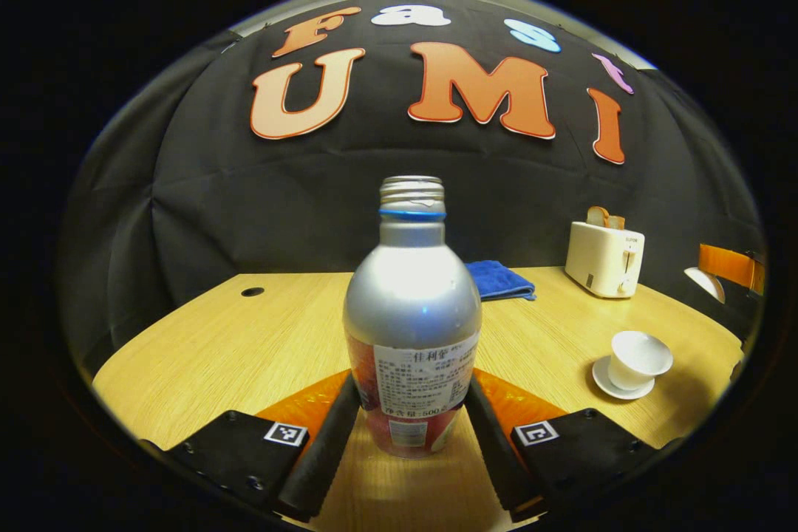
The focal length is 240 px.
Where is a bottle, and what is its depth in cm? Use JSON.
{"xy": [411, 298], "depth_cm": 7.8}
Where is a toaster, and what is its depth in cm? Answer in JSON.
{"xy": [605, 250], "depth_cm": 35.4}
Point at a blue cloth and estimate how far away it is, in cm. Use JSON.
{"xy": [500, 283], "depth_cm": 39.1}
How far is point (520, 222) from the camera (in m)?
0.497
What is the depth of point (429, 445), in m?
0.106
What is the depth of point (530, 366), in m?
0.206
